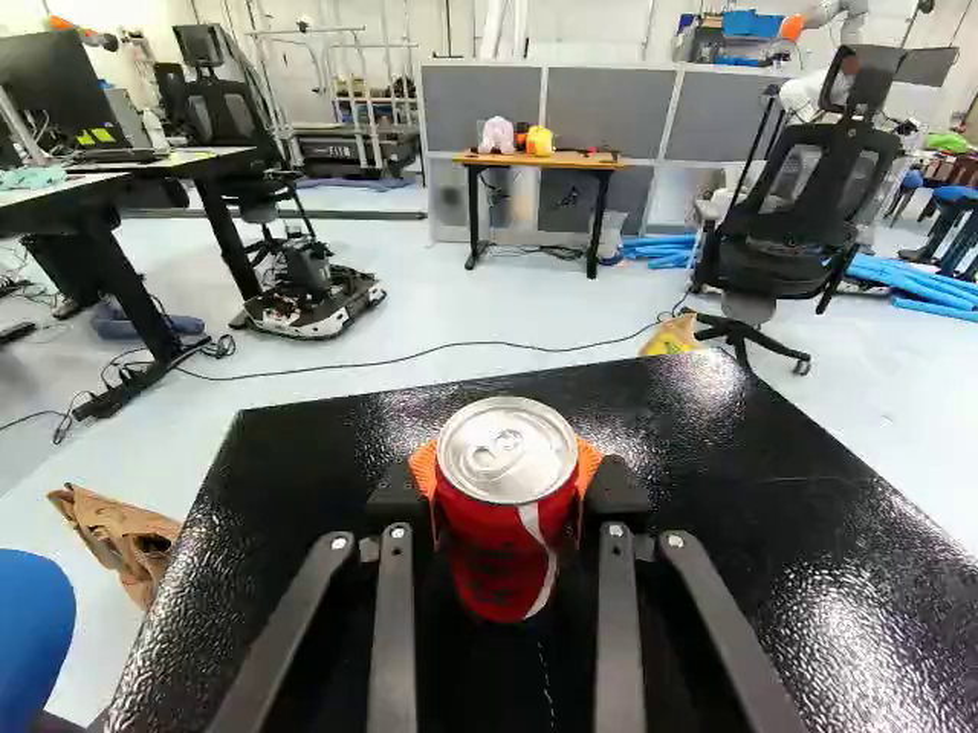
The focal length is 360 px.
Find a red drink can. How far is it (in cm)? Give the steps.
Position in the image: (508, 449)
Endpoints: (443, 510), (569, 510)
Span in pixels = 569 − 443 = 126 px
True span ≈ 4.8 cm
Distance = focal length × true span / span in pixels = 360 × 4.8 / 126 = 13.7 cm
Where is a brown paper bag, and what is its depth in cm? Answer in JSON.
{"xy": [130, 538], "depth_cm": 72.5}
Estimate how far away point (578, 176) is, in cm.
261.4
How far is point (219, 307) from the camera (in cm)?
209.5
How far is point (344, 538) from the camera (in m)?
0.124
